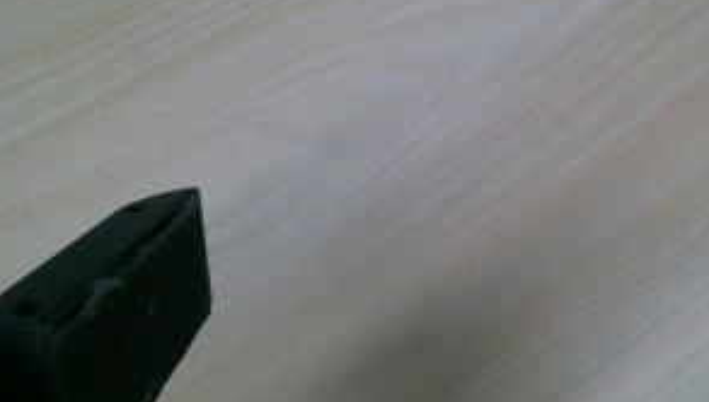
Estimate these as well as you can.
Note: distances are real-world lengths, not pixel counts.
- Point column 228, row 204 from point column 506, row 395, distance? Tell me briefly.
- It comes to 9.6 cm.
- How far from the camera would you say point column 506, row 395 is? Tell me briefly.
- Roughly 13.8 cm from the viewpoint.
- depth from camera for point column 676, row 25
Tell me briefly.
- Roughly 16.0 cm.
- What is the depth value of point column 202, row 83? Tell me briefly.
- 17.5 cm from the camera.
